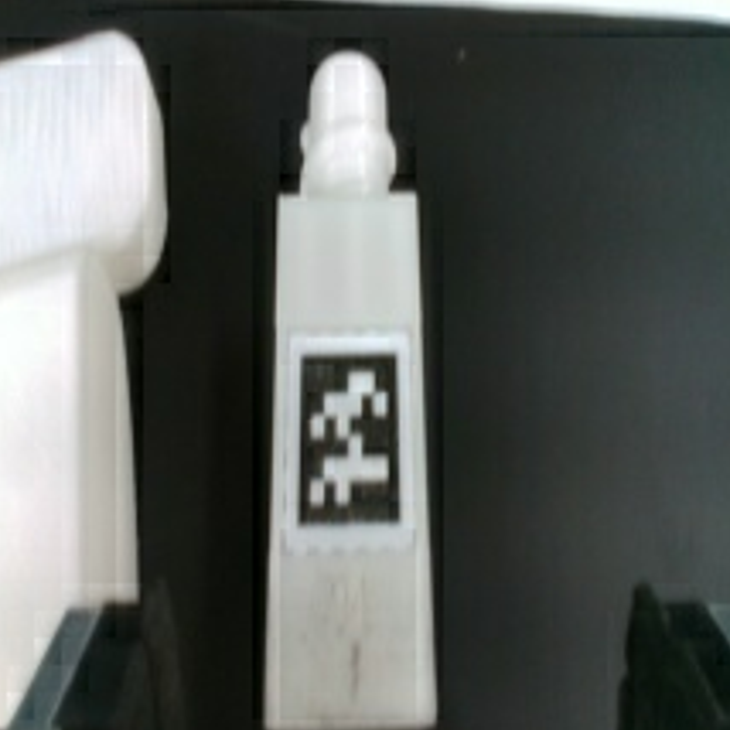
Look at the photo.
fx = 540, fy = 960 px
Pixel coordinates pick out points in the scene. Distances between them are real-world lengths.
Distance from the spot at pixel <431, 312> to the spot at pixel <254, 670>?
6.8 centimeters
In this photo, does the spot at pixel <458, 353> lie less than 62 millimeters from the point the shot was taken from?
Nope
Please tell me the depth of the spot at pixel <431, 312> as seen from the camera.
14.6 centimeters
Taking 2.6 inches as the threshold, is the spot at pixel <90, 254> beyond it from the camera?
Yep
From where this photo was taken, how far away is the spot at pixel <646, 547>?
13.4 centimeters
